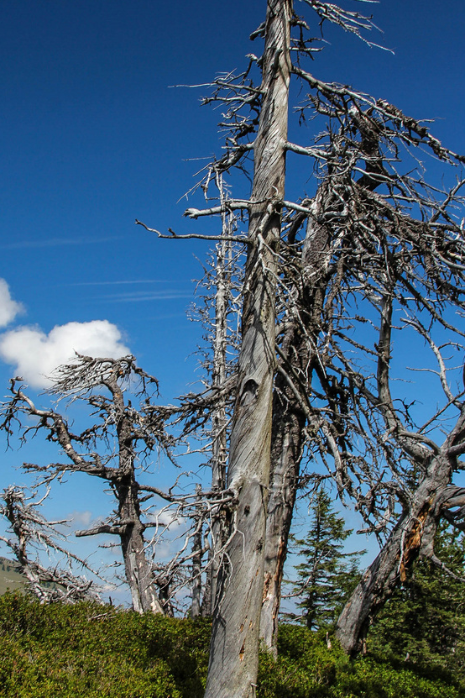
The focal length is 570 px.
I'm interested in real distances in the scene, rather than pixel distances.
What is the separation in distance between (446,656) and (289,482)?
19656 mm

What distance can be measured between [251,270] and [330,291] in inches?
146

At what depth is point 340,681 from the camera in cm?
816

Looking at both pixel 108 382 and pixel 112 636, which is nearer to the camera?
pixel 112 636

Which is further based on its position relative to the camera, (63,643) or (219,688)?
(63,643)

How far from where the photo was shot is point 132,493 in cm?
1241

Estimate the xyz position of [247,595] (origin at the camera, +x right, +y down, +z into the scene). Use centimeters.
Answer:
(13, 223, 539)

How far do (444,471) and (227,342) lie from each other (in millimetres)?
7109

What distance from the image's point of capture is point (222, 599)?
5456 millimetres

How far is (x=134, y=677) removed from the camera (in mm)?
6468

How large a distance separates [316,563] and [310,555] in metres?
7.22

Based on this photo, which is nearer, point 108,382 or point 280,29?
point 280,29

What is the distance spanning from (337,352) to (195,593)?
8961 millimetres

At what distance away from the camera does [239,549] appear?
18.1 ft

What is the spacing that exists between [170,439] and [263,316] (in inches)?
259

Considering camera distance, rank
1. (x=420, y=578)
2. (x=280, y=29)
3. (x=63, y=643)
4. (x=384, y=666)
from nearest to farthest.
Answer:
(x=280, y=29), (x=63, y=643), (x=384, y=666), (x=420, y=578)

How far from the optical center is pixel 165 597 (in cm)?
1265

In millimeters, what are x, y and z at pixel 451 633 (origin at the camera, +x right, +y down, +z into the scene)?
(9118, 11782, 24999)

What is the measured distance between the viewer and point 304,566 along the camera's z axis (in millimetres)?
29324

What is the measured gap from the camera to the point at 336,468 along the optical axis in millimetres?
7863

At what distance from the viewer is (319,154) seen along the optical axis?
611 cm

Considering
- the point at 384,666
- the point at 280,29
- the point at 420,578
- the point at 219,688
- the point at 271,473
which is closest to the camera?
the point at 219,688

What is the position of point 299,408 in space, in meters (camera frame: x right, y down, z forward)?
(1.05, 0.93, 9.20)
